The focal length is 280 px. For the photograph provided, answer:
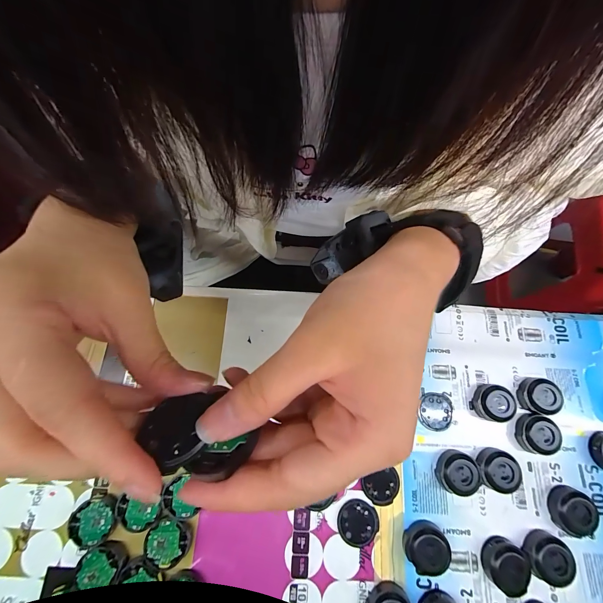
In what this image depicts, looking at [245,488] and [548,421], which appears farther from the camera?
[548,421]

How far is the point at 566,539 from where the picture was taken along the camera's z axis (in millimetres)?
210

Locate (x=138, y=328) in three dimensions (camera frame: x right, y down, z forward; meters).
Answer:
(-0.066, 0.011, 0.113)

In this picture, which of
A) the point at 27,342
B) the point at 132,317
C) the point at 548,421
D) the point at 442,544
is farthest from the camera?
the point at 548,421

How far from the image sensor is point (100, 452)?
0.083 metres

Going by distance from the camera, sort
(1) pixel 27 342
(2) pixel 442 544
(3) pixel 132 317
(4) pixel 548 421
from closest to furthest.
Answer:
(1) pixel 27 342, (3) pixel 132 317, (2) pixel 442 544, (4) pixel 548 421

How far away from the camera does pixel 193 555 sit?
8.01 inches

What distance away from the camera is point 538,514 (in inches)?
8.58

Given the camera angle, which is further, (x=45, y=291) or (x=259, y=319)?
(x=259, y=319)

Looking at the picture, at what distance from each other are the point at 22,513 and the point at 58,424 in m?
0.228

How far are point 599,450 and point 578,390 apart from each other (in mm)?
47

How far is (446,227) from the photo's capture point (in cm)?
14.3

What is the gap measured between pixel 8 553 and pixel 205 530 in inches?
5.52

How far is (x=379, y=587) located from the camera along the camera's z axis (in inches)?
7.90

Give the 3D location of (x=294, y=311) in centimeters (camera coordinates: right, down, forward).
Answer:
(-0.7, 0.9, 25.4)

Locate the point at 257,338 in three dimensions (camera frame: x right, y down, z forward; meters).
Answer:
(-0.040, 0.033, 0.253)

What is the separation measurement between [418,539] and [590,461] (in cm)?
16.0

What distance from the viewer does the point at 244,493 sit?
0.092 metres

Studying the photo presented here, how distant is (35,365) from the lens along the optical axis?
0.256 ft

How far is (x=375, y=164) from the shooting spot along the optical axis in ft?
0.630

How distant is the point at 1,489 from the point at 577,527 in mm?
430

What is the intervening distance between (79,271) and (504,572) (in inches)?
12.58

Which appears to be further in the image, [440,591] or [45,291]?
[440,591]
